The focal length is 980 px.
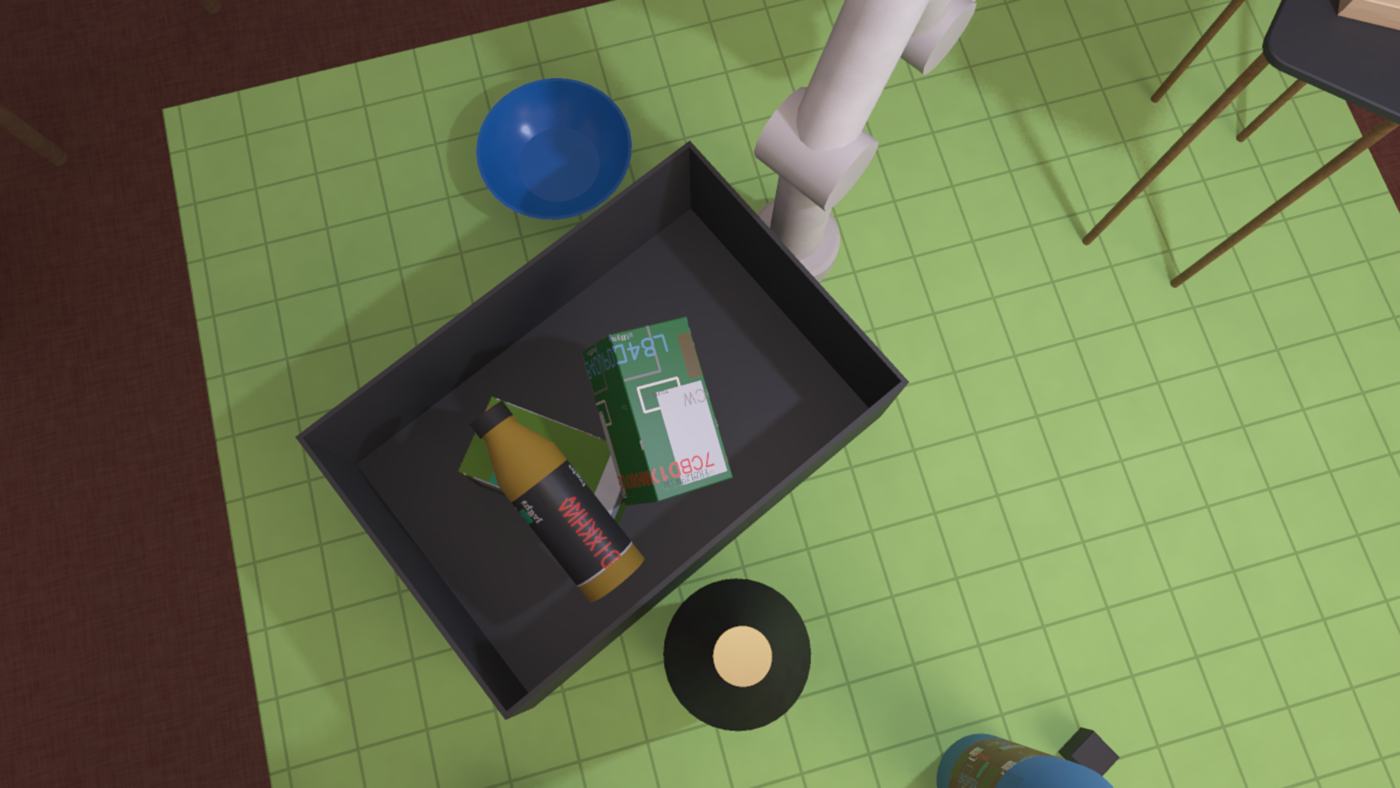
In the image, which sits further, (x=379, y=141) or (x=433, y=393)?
(x=379, y=141)

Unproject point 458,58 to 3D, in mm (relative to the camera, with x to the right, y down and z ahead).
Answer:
(-231, -321, 938)

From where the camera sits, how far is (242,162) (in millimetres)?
912

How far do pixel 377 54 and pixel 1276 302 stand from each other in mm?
1496

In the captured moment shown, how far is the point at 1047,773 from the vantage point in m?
0.603

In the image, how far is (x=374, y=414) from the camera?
783 mm

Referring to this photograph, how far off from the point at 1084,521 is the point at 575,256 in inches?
19.03

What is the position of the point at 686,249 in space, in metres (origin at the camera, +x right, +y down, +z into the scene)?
(-0.012, -0.131, 0.888)

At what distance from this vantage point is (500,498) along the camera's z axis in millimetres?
834

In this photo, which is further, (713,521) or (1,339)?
(1,339)

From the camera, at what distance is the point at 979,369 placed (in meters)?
0.864

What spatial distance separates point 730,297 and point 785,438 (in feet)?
0.449

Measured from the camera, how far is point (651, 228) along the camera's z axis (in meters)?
0.871

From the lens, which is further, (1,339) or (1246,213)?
(1,339)

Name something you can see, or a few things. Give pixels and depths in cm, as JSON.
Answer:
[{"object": "block", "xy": [1089, 751], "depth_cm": 76.2}]

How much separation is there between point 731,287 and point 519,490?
0.288 meters

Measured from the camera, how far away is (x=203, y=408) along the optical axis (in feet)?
5.245

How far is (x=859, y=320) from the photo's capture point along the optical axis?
87.5 cm
